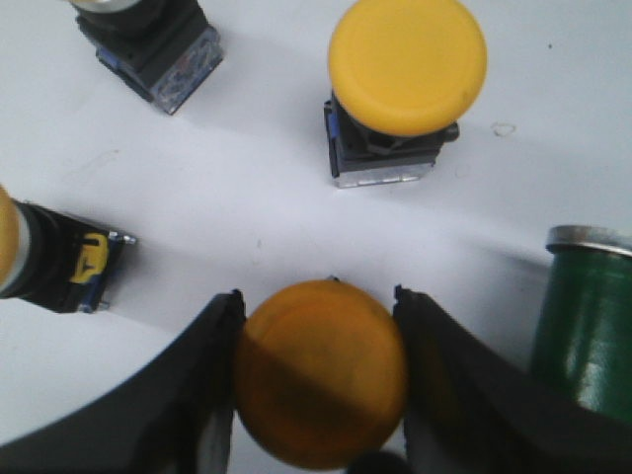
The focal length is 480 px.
What's the camera depth reading for the point at <127, 225>?
A. 0.043 m
B. 0.189 m
C. 0.090 m
D. 0.020 m
=> B. 0.189 m
Is the point at <387, 217> nearer to the camera than the point at <10, 216>, or the other way round?
A. the point at <10, 216>
B. the point at <387, 217>
=> A. the point at <10, 216>
What's the depth of the point at <403, 372> in this frame?
A. 0.465 m
B. 0.106 m
C. 0.974 m
D. 0.222 m
=> B. 0.106 m
distance camera the point at <333, 122>
A. 0.086 m
B. 0.163 m
=> B. 0.163 m
I want to know how far the point at <403, 372> is from the point at <387, 217>.
A. 0.088 m
B. 0.147 m
C. 0.246 m
=> A. 0.088 m
Estimate how far the point at <127, 225> lies from the point at <10, 216> in the physical scene.
A. 0.073 m
B. 0.034 m
=> A. 0.073 m
